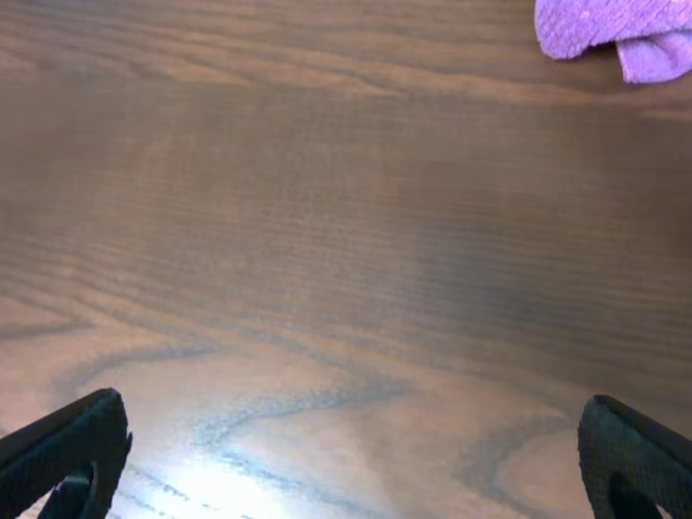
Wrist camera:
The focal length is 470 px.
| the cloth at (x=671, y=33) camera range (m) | 0.261 |
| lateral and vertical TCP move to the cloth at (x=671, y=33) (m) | right 0.181 and up 0.078 |
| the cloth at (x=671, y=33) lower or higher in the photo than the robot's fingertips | higher |
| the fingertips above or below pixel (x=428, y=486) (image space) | above |
